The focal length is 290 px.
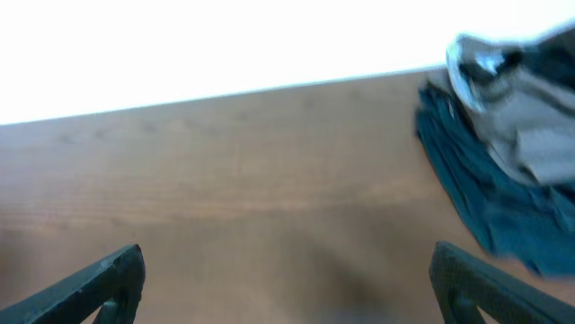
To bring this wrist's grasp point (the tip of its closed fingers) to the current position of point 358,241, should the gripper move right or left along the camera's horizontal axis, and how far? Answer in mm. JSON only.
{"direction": "right", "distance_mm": 85}

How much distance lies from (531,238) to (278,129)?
37.4cm

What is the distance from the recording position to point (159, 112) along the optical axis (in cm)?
63.4

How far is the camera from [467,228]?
32.5 centimetres

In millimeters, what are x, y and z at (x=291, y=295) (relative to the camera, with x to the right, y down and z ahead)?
(7, 139, 299)

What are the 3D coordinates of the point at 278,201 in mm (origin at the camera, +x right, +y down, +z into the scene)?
(-8, 55, 397)

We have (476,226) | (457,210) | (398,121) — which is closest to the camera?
(476,226)

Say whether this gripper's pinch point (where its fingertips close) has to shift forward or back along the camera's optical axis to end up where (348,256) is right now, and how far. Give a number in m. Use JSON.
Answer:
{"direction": "forward", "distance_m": 0.227}

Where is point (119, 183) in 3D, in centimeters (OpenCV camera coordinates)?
(-27.0, 3.7, 47.5)

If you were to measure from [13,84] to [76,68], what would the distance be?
0.163m

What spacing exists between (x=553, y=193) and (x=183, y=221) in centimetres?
41.8

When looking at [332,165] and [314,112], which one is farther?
[314,112]

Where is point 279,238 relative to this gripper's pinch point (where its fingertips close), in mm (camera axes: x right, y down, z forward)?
(-6, 59, 257)

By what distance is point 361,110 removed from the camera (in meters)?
0.530

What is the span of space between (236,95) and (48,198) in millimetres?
388

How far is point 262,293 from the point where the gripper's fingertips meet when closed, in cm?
23.6

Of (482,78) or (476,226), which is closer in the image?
(476,226)

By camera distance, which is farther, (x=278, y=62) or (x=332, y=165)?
(x=278, y=62)

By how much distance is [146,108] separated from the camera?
2.170ft

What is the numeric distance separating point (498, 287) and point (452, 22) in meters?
0.629

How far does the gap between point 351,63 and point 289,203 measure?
362 millimetres

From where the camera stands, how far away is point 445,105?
1.325 feet

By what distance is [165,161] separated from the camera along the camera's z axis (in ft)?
1.643

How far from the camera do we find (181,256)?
0.352 m

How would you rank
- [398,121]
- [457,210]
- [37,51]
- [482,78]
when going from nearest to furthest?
[457,210], [482,78], [398,121], [37,51]

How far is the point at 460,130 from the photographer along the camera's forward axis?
0.376 meters

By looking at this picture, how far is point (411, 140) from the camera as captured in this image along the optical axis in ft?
1.471
